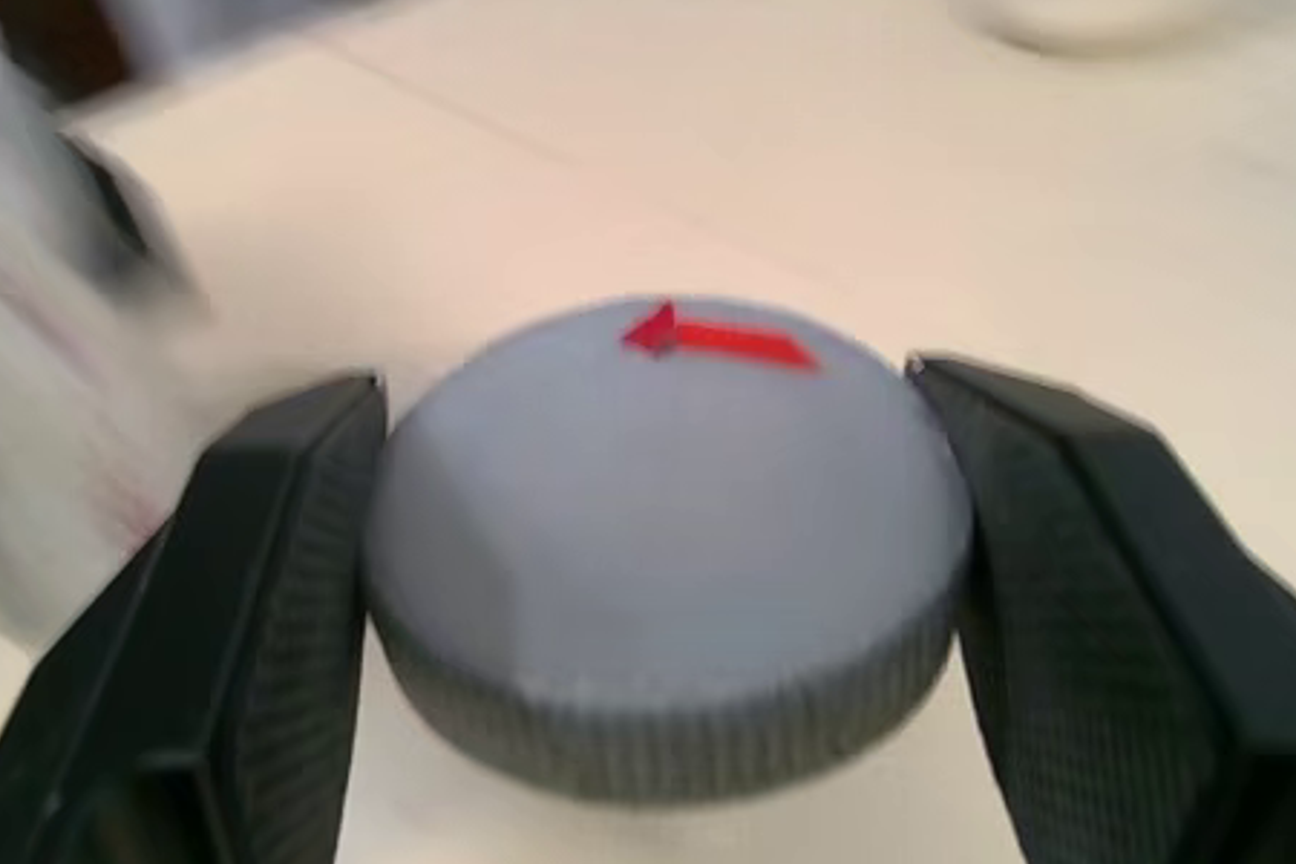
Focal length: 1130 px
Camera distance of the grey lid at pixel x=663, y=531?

Close to 84 millimeters.

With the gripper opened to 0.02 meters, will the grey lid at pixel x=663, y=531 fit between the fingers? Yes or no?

No

